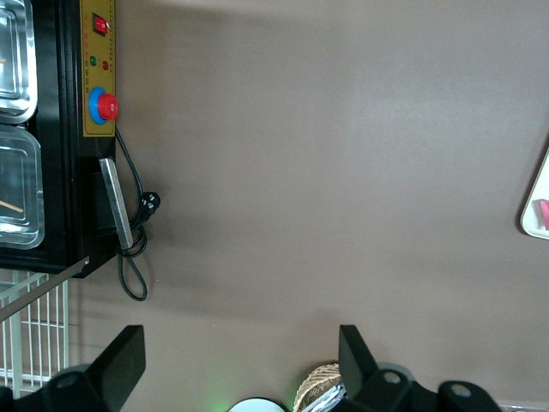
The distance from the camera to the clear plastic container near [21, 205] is 19.1 in.
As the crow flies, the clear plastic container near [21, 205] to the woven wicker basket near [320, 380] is 23.4 in.
